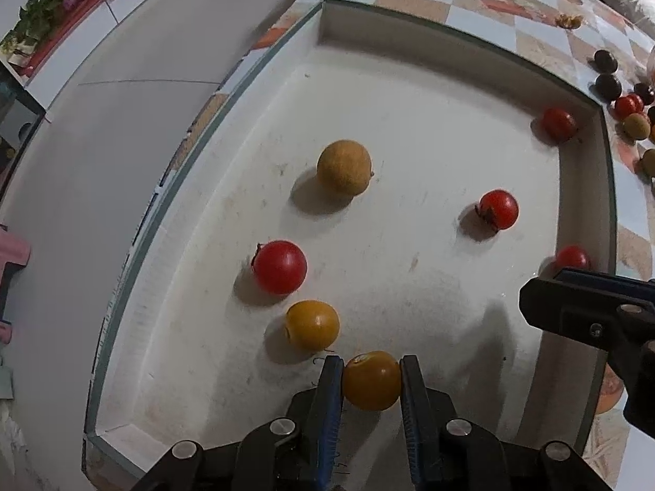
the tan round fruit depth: 13.5 centimetres
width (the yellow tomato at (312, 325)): 2.3 centimetres
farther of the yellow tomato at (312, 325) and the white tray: the white tray
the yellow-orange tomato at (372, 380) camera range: 10.9 centimetres
